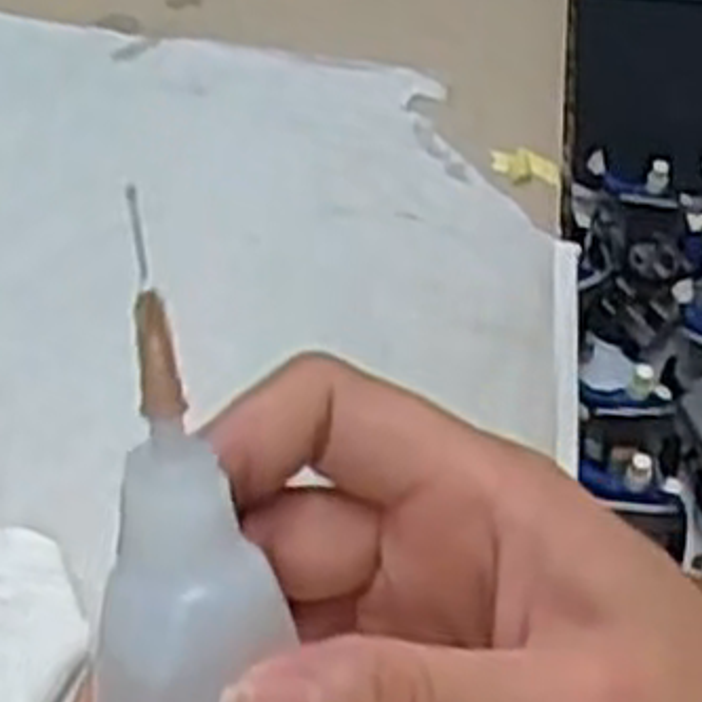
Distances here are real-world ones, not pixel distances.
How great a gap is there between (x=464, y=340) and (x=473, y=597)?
0.430 feet

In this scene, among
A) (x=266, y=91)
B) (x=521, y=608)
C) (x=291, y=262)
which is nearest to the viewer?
(x=521, y=608)

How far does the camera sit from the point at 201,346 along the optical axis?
0.371 m

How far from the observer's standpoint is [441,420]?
0.809 feet

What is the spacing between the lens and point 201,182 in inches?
15.98

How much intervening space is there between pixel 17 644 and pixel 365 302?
0.423 feet

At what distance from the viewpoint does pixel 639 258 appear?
705 mm

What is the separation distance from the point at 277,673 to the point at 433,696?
0.022 m

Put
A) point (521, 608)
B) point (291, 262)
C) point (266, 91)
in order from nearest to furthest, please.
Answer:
point (521, 608)
point (291, 262)
point (266, 91)

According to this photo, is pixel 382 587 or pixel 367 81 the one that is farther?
pixel 367 81

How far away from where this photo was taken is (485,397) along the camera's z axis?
36.1 cm

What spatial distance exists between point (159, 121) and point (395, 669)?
0.768ft

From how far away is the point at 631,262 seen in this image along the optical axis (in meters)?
0.705

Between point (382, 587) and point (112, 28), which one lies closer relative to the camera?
point (382, 587)

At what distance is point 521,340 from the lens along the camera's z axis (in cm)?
36.6

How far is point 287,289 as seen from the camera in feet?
1.246

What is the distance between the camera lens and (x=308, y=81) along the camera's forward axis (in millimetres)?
437

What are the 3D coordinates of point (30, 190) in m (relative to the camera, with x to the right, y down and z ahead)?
(-0.082, -0.041, 0.404)

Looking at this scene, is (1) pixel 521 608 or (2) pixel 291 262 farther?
(2) pixel 291 262

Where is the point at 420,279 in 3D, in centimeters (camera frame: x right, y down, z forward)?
(1.7, -1.7, 38.4)

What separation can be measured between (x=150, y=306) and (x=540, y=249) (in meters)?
0.197

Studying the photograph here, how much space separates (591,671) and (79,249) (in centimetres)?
20.5

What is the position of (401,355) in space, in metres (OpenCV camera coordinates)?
(0.012, 0.001, 0.372)
